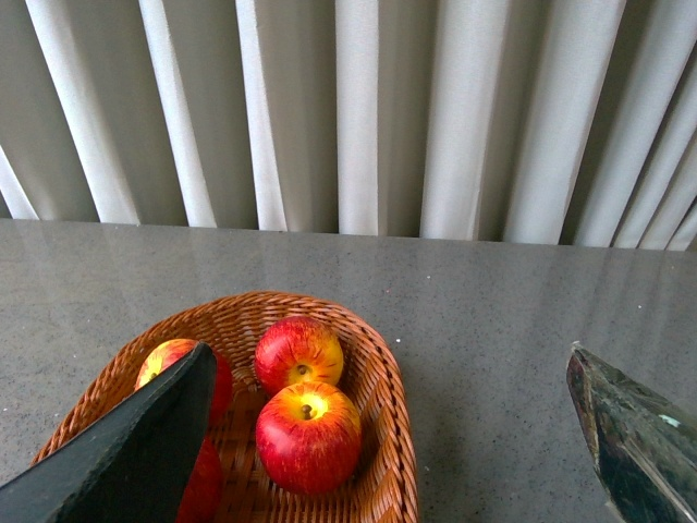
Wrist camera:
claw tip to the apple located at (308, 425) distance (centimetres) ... 19.1
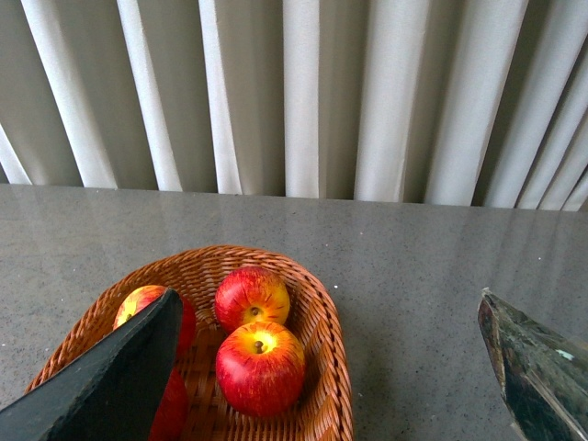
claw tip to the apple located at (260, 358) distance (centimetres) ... 19.0
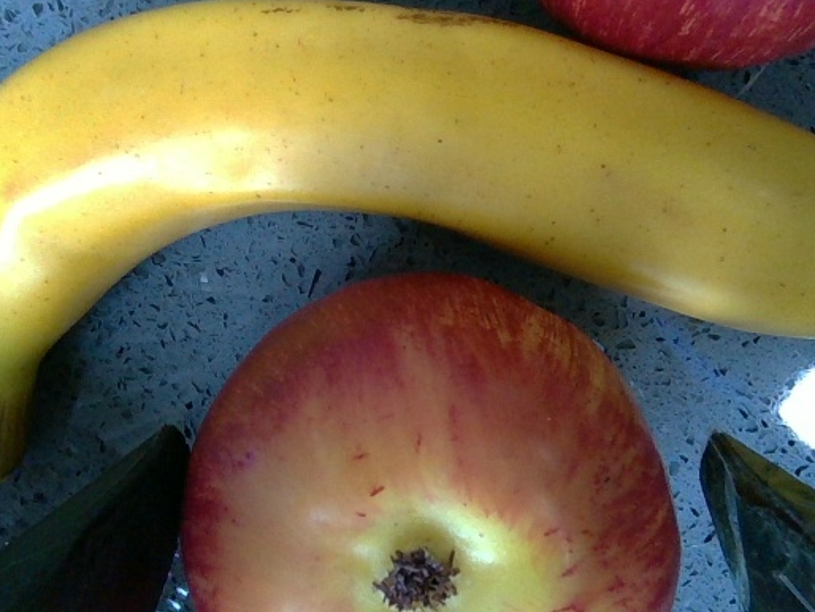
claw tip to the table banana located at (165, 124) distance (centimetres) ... 6.8
